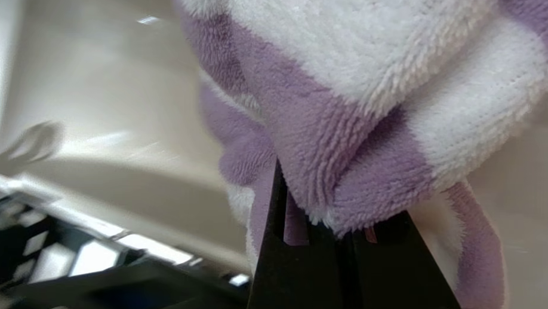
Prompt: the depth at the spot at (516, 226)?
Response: Estimated at 377 millimeters.

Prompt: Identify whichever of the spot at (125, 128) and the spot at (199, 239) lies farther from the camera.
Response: It's the spot at (125, 128).

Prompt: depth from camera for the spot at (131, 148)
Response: I'd estimate 643 millimeters.

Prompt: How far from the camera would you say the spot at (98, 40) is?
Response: I'd say 631 millimeters.

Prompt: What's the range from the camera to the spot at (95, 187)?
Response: About 612 millimeters.

